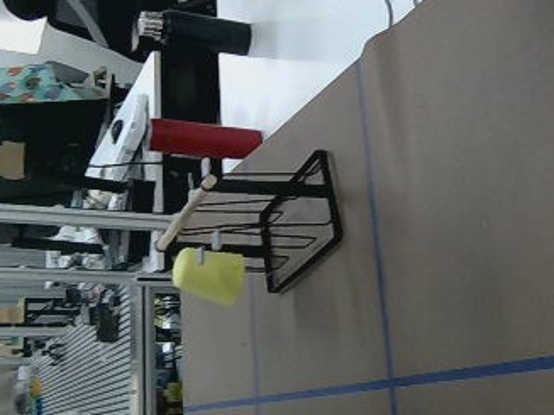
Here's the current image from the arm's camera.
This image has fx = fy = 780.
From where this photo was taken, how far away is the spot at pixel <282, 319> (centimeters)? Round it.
116
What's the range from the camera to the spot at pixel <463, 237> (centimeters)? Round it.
76
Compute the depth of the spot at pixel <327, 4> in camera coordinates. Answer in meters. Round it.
1.30
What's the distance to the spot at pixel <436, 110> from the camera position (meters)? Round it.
0.82
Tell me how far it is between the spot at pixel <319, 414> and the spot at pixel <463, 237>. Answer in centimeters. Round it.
38
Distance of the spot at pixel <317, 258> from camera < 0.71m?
Nope.
